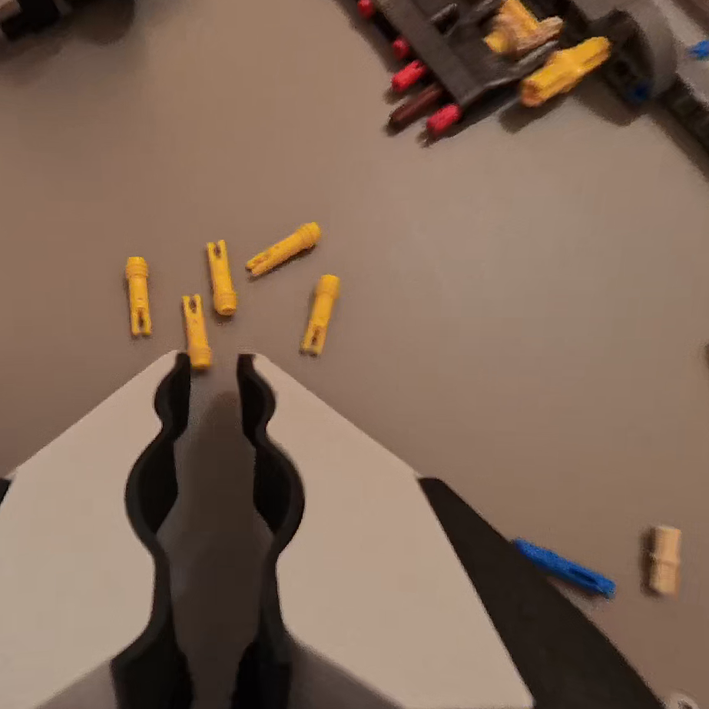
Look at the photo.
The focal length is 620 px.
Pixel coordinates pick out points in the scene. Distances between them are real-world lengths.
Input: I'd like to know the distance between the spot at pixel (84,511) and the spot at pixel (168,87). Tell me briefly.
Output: Estimated: 14.0 centimetres.
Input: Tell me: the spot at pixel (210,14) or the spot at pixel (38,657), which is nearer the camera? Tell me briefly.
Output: the spot at pixel (38,657)
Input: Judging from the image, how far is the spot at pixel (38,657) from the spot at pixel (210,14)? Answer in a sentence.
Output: My estimate is 18.3 centimetres.
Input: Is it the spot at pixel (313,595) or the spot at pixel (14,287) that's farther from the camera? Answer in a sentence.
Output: I think the spot at pixel (14,287).
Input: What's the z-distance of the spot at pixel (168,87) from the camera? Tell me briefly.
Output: About 17.9 centimetres from the camera.
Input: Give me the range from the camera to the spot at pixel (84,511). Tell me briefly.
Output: 8.0 centimetres or so.
